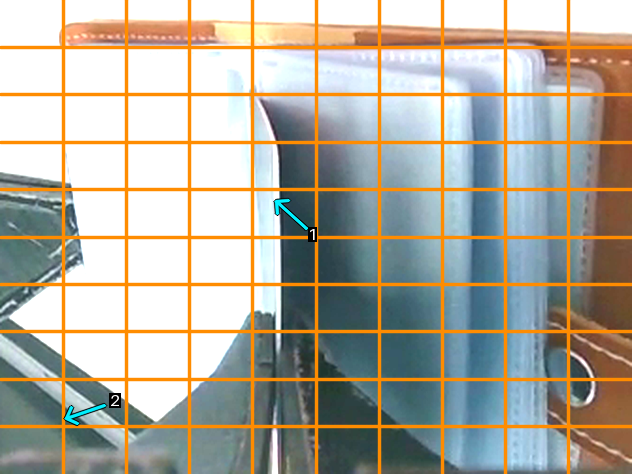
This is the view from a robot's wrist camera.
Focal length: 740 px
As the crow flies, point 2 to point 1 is 8.0 in.
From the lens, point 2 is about 11.6 in away.
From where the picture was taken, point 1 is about 5.3 in away.
